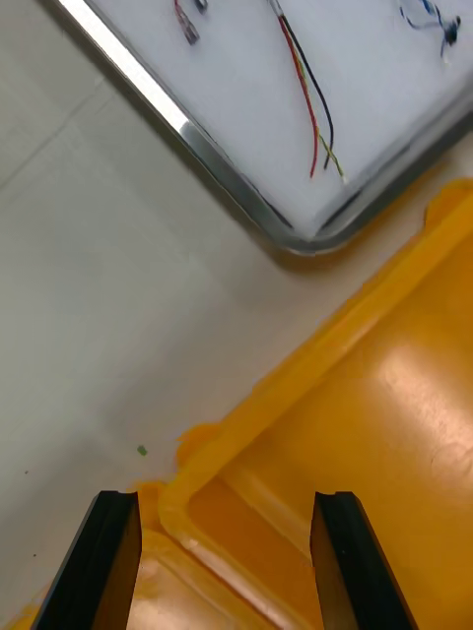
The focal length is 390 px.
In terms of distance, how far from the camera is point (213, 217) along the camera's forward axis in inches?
10.40

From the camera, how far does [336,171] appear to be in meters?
0.264

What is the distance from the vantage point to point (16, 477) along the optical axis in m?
0.270

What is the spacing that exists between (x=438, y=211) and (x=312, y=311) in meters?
0.106

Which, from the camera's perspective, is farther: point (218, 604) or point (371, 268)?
point (371, 268)

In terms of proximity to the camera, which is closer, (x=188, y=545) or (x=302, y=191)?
(x=188, y=545)

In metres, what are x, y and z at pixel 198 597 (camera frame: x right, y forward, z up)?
(-0.023, 0.299, -0.220)

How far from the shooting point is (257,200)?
9.69 inches

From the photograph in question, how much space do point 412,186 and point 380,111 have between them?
54 mm

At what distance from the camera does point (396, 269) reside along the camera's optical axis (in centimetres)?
20.3

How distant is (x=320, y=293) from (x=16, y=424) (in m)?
0.231

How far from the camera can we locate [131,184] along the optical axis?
256 millimetres

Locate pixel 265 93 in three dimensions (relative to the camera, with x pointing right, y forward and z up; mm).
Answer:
(25, 253, 146)

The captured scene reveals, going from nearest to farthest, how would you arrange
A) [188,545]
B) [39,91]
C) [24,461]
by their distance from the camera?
[188,545]
[39,91]
[24,461]

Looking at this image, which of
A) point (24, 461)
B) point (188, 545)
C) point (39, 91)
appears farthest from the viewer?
point (24, 461)

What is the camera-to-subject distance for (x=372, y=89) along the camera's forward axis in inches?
10.02

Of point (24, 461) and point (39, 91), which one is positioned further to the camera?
point (24, 461)

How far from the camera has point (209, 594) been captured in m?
0.228

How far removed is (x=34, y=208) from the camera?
253 mm

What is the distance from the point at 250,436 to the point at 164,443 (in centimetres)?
8.8

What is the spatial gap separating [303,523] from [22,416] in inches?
8.71

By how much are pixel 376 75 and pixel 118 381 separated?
26.9cm

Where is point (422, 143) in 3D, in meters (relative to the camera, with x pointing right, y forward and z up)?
(0.127, 0.252, 0.112)
